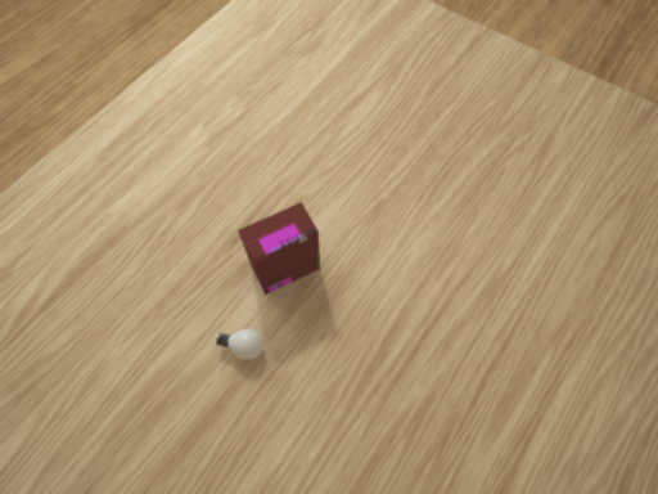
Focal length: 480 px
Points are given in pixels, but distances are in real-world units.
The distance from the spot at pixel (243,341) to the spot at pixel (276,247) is 0.105 m.
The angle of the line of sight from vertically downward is 26 degrees.
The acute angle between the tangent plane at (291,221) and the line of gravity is 90 degrees.
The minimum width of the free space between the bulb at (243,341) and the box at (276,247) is 0.046 m.
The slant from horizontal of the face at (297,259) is 90 degrees.
